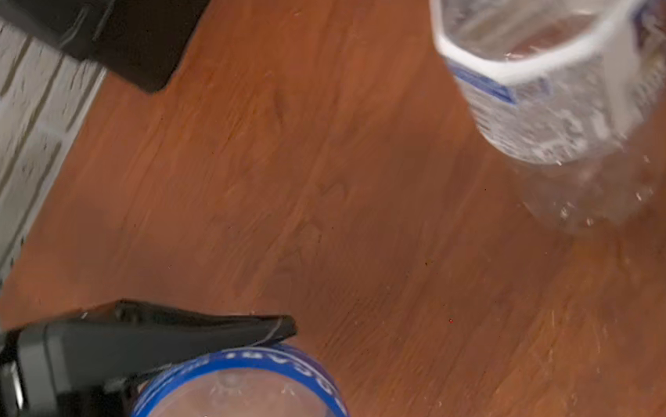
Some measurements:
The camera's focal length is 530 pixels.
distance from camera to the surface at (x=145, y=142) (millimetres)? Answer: 514
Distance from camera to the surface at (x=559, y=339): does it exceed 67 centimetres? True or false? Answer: False
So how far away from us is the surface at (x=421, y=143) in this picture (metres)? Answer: 0.368
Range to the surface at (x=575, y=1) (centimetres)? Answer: 15.9
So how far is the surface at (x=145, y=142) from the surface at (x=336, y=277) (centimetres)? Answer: 26.3
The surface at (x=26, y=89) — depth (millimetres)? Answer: 595
